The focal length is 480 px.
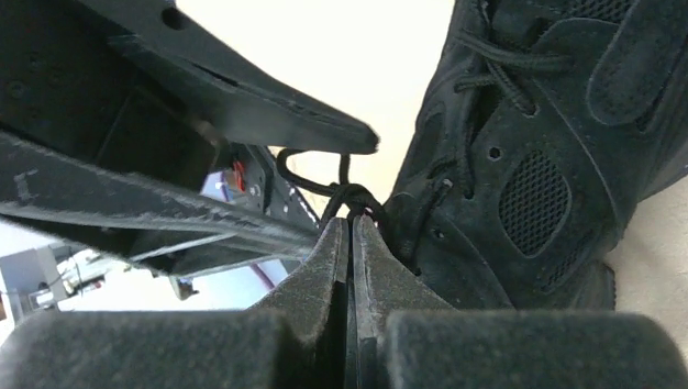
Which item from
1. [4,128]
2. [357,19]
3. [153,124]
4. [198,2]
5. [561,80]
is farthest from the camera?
[198,2]

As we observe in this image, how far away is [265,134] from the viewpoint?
18.4cm

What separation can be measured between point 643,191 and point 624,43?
0.05 metres

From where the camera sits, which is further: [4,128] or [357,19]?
[357,19]

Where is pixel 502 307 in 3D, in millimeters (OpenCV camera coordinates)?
(47, 34, 142)

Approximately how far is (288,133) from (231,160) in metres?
0.40

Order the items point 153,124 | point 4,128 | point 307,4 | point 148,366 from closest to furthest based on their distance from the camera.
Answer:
point 148,366, point 4,128, point 153,124, point 307,4

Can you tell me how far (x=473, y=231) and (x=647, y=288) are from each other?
100 mm

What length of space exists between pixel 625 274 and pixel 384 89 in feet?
0.57

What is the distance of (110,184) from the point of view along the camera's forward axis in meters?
0.14

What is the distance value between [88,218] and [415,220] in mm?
98

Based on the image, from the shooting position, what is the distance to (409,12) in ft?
0.86

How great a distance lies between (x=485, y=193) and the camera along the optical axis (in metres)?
0.14

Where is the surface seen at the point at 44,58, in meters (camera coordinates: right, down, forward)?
(-0.092, -0.042, 0.147)

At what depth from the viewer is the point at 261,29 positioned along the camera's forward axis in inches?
17.24

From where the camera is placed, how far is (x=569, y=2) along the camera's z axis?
11.5cm

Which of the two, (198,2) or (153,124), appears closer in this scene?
(153,124)

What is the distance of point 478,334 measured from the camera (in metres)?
0.03

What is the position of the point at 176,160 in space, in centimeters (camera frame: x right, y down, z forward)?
(-6.7, -1.3, 19.2)

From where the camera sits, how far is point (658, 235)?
0.18 meters

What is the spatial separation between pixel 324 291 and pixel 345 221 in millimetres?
51

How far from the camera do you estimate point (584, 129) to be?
121 mm

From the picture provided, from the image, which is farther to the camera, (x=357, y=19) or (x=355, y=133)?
(x=357, y=19)
